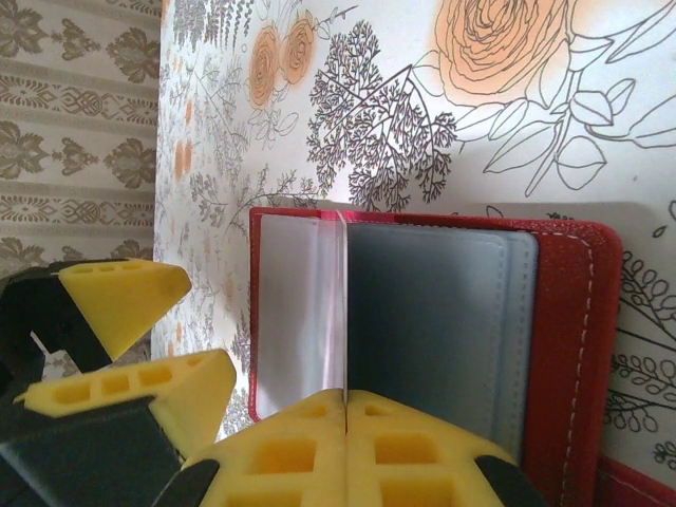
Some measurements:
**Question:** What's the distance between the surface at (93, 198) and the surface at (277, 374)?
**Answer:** 50.4 centimetres

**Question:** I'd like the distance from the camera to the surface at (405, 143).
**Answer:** 11.8 centimetres

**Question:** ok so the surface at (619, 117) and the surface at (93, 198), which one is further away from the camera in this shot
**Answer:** the surface at (93, 198)

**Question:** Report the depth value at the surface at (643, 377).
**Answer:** 6.8 centimetres

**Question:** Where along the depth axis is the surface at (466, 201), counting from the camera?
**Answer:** 9.9 centimetres

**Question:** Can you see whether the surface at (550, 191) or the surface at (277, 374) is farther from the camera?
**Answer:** the surface at (277, 374)

